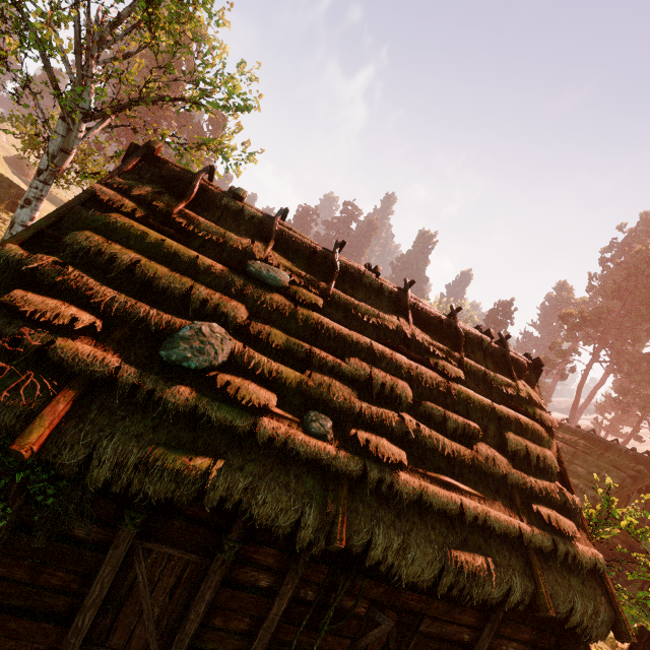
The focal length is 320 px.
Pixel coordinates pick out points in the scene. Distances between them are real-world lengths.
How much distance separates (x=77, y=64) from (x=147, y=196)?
33.5ft

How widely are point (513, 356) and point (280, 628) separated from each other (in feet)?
28.6

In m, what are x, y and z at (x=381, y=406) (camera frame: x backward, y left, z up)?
(-6.45, -1.12, -1.62)

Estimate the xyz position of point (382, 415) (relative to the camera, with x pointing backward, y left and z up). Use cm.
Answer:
(-622, -110, -174)

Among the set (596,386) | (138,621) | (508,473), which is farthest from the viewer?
(596,386)

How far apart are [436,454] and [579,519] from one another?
4041mm

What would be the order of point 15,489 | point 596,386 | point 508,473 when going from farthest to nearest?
point 596,386
point 508,473
point 15,489

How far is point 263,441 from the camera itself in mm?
4879

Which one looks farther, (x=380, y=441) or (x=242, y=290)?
(x=242, y=290)

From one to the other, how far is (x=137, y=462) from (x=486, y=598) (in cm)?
603

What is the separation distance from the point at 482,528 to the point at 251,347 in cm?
538

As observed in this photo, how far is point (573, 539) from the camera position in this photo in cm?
674

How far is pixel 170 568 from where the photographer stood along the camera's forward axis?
484cm

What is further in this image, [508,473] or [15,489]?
[508,473]

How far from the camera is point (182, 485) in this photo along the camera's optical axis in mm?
4297

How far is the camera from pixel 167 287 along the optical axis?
5613 mm

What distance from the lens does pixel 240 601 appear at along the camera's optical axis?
16.3 ft

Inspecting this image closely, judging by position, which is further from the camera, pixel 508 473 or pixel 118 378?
pixel 508 473

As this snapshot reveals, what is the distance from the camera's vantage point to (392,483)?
18.3 feet

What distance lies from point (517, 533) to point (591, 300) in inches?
3225

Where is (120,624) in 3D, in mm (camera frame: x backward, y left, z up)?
(-4766, 3001, -4386)

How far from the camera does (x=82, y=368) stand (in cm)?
429

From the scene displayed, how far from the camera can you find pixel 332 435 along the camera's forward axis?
5.54 metres
